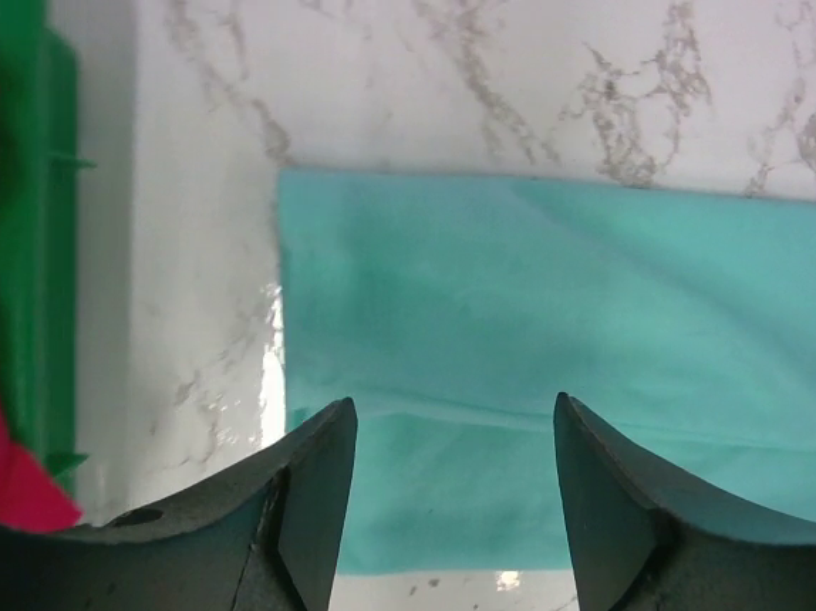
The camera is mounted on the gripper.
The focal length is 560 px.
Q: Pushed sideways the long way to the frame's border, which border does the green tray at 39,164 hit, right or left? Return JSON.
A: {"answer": "right"}
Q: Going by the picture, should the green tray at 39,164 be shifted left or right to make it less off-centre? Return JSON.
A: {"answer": "right"}
